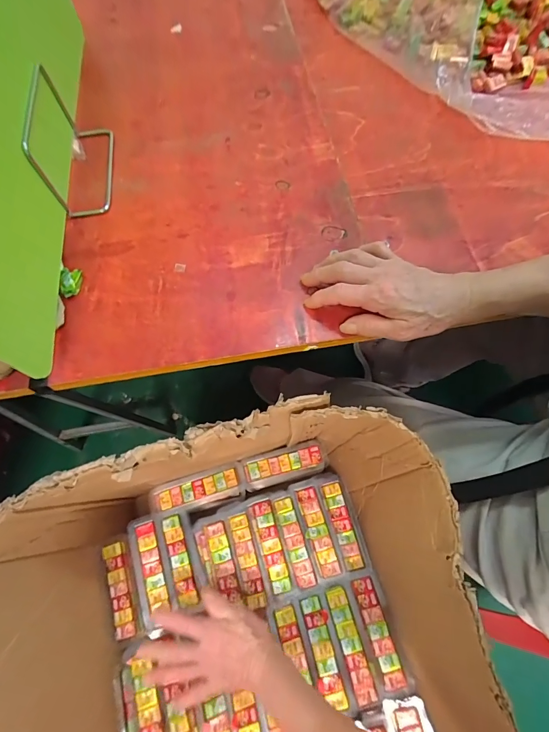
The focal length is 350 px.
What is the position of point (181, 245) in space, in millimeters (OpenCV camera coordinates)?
(-105, -138, 403)

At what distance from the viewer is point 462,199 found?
1.357ft

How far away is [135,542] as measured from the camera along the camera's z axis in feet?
1.686

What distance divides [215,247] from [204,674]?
0.495 meters

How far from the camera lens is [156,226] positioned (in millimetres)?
417

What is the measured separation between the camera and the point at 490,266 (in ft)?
1.252

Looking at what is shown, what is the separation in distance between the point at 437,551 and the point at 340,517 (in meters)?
0.210

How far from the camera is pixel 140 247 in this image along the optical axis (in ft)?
1.335

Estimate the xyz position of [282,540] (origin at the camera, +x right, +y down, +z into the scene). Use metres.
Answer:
(0.012, 0.254, 0.515)

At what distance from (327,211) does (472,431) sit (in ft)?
1.097

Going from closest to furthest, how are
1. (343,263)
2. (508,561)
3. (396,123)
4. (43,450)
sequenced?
(343,263) < (508,561) < (396,123) < (43,450)

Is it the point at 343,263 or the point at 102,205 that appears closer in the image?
the point at 343,263

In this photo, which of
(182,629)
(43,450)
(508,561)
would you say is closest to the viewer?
(508,561)

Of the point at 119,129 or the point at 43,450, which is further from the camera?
the point at 43,450

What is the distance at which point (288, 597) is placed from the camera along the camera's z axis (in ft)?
1.609

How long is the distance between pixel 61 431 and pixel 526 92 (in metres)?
1.063

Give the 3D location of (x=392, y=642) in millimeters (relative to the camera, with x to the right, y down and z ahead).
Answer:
(151, 354, 455)

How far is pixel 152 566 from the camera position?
502mm

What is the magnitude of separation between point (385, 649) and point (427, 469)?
278 millimetres

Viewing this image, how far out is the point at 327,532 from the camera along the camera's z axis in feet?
1.681

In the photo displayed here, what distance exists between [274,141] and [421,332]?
32.6 centimetres

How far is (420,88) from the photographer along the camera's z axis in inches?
19.55

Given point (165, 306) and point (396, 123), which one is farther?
point (396, 123)
